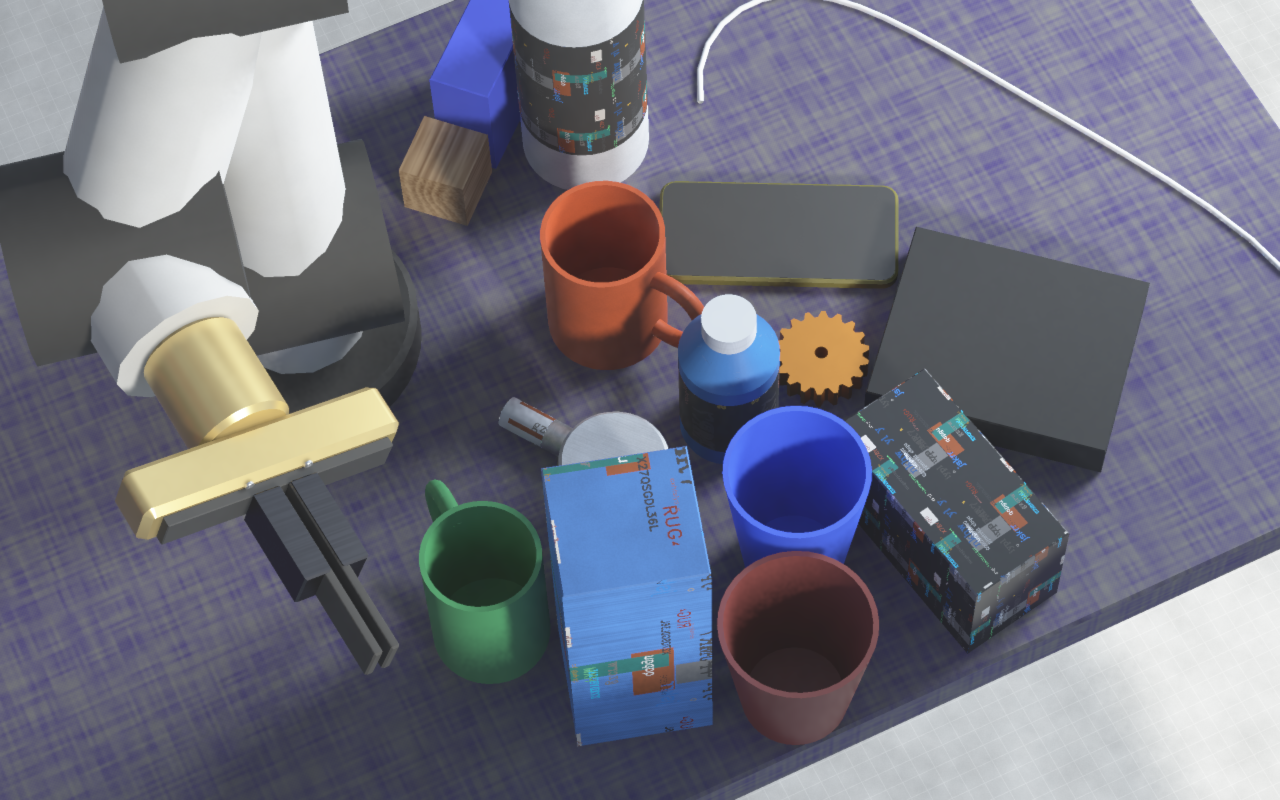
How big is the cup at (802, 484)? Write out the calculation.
True size ~ 7.8 cm
Opposite edges: (725, 488), (870, 482)
Apparent size = sqrt((870 - 725)**2 + (488 - 482)**2) = 145 px
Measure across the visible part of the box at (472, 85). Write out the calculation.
True size ~ 5.3 cm
Opposite edges: (431, 89), (516, 81)
Apparent size = sqrt((516 - 431)**2 + (89 - 81)**2) = 85 px
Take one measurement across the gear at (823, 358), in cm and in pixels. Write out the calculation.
True size ~ 5.0 cm
Opposite edges: (780, 359), (868, 357)
Apparent size = sqrt((868 - 780)**2 + (359 - 357)**2) = 88 px
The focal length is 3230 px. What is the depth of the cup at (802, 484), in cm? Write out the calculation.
Distance = focal length * true size / apparent size = 3230 * 7.8 / 145 = 173.8 cm
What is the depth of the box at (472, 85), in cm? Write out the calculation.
Distance = focal length * true size / apparent size = 3230 * 5.3 / 85 = 201.4 cm
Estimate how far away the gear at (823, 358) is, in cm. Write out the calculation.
Distance = focal length * true size / apparent size = 3230 * 5.0 / 88 = 183.5 cm
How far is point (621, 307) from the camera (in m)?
1.806
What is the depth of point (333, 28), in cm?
314.2
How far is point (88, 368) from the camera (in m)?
1.875
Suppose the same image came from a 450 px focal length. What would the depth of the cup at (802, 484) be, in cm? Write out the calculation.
Distance = focal length * true size / apparent size = 450 * 7.8 / 145 = 24.2 cm
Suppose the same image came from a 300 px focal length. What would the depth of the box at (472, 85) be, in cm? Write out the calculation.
Distance = focal length * true size / apparent size = 300 * 5.3 / 85 = 18.7 cm
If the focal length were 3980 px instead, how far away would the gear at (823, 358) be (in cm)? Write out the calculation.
Distance = focal length * true size / apparent size = 3980 * 5.0 / 88 = 226.1 cm
